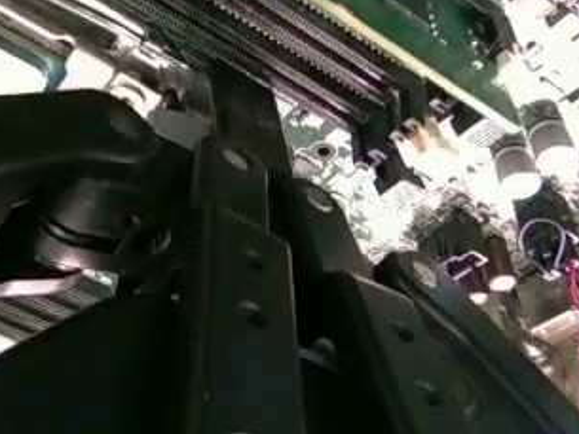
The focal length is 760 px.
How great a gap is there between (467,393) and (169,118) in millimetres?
64

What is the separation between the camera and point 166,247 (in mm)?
101

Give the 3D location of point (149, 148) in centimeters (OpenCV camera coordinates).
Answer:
(-2.1, -1.0, 10.9)

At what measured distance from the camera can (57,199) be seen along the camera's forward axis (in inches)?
4.06

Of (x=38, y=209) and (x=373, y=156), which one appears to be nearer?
(x=38, y=209)

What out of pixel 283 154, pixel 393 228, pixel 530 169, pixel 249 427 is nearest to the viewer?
pixel 249 427

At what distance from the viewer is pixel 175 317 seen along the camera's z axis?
83 mm

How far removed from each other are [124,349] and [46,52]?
87 millimetres

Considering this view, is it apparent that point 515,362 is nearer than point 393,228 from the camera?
Yes

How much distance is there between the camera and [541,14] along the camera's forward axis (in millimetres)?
144

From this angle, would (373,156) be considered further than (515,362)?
Yes

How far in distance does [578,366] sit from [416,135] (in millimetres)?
84

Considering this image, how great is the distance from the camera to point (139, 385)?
75 millimetres

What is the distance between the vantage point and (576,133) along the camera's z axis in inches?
6.55

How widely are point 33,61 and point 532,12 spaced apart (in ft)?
0.308

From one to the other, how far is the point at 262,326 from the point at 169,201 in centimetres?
3.5

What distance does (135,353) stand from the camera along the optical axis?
78 millimetres

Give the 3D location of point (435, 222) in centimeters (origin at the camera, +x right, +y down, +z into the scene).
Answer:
(3.4, 0.1, 18.7)

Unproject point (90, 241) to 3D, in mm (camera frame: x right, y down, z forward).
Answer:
(-29, 4, 109)

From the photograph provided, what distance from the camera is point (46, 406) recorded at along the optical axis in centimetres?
6.7

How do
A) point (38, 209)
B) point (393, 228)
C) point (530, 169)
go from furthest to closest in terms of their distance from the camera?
point (393, 228)
point (530, 169)
point (38, 209)

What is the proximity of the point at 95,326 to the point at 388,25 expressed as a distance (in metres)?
0.062

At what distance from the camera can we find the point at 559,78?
156 mm
